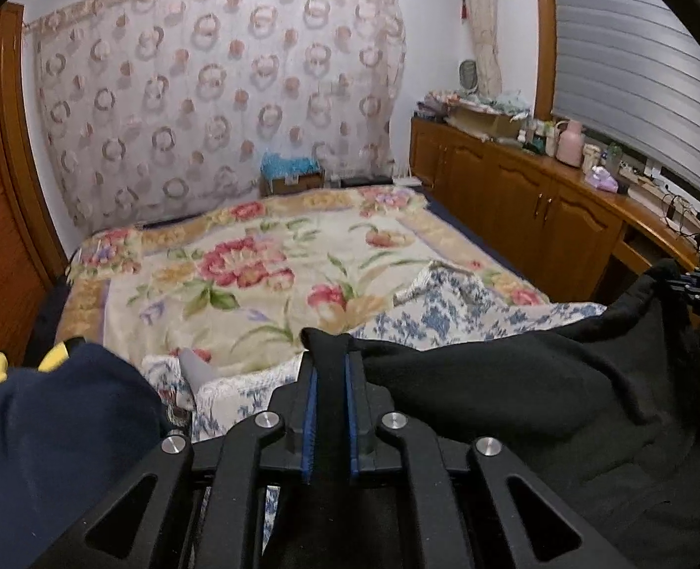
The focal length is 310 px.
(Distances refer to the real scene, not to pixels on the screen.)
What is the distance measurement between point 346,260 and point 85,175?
160.2cm

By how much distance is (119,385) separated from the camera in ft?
0.311

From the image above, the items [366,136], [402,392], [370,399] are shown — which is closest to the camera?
[370,399]

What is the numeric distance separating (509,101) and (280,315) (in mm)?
1714

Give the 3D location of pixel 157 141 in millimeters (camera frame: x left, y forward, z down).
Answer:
(1007, 1272, -769)

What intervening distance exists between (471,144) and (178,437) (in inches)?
65.52

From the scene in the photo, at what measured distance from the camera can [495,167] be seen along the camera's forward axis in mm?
1280

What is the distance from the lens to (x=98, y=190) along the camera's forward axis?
49.18 inches

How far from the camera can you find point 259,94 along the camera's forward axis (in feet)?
4.468

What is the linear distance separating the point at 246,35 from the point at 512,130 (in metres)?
1.438

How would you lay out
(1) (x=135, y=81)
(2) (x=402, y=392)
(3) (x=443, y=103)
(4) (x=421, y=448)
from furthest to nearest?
(3) (x=443, y=103), (1) (x=135, y=81), (2) (x=402, y=392), (4) (x=421, y=448)

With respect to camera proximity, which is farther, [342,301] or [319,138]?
[319,138]

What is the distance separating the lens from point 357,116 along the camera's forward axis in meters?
1.607

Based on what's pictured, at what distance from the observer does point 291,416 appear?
3.25 inches

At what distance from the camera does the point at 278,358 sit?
0.527 meters

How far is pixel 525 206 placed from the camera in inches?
46.47

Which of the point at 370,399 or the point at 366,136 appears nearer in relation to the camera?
the point at 370,399

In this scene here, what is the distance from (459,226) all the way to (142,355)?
1.013 metres

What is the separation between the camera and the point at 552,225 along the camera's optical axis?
1.067 metres

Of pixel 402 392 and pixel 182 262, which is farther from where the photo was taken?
pixel 182 262

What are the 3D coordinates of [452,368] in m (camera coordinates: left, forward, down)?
(-0.062, 0.174, 0.050)

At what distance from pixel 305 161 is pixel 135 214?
1037 millimetres

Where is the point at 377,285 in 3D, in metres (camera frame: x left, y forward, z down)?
(-0.064, 0.721, 0.003)
